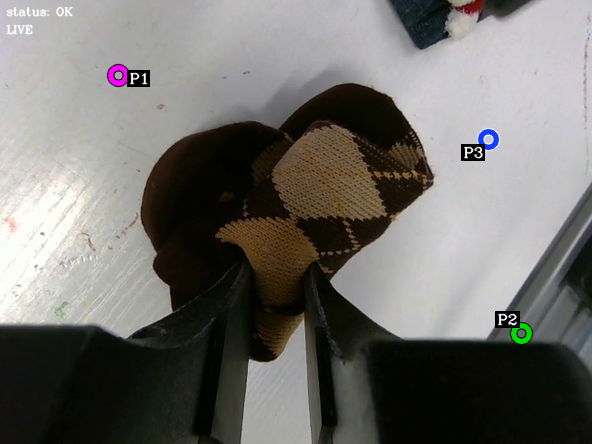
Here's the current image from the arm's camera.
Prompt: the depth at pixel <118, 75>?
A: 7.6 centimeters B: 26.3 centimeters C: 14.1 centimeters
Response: C

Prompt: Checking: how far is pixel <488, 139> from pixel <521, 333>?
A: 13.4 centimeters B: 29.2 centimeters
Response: A

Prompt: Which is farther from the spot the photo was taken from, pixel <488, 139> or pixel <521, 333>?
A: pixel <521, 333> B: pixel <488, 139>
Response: A

